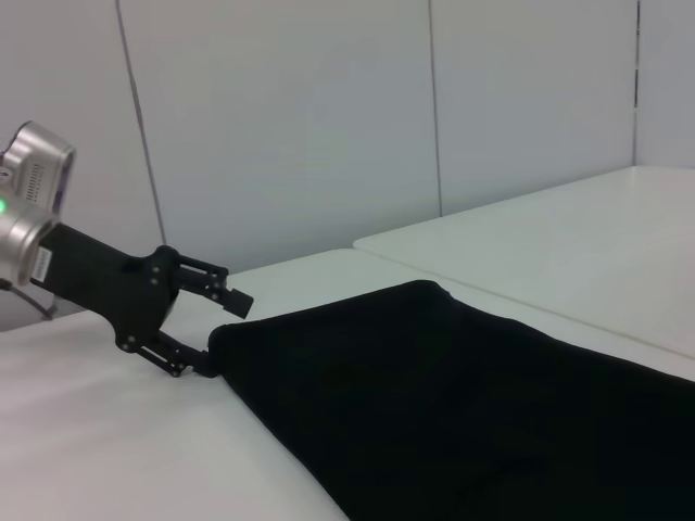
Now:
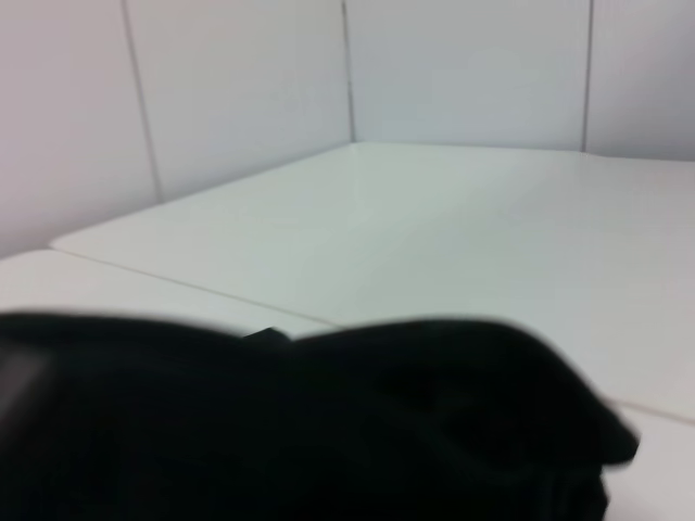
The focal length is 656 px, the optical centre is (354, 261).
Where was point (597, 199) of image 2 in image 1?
out of view
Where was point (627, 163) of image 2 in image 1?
out of view
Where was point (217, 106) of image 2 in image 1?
[502, 128]
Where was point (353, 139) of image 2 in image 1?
[634, 162]
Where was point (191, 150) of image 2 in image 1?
[473, 169]
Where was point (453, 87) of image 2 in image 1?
out of view
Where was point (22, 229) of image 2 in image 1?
[329, 231]
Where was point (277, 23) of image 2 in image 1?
[568, 47]
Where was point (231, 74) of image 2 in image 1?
[518, 97]
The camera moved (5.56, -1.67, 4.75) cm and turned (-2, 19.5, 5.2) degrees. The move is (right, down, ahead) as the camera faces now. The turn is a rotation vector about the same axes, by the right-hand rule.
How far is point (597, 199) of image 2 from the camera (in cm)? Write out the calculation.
Match in image 1: out of view, so can't triangulate
Depth by eye ≈ 74.0 cm
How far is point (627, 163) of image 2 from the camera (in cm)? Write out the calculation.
Match in image 1: out of view, so can't triangulate
Depth by eye ≈ 88.5 cm
